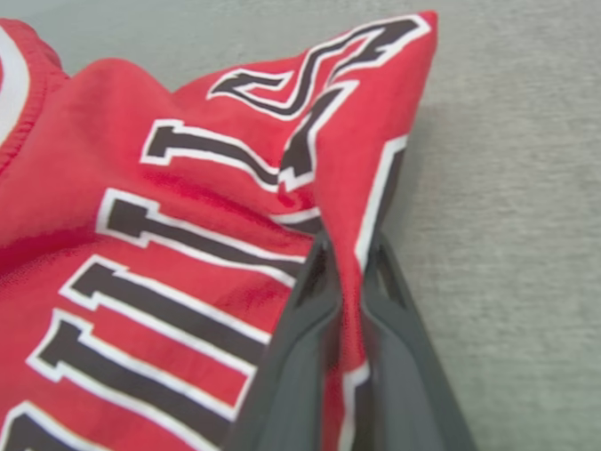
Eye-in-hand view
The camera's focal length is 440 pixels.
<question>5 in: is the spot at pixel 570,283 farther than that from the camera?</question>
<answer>No</answer>
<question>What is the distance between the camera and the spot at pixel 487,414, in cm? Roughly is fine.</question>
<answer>9 cm</answer>
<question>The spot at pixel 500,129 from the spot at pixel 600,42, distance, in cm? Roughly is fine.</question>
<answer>5 cm</answer>
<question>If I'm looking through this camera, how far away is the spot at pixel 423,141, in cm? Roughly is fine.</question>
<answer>13 cm</answer>
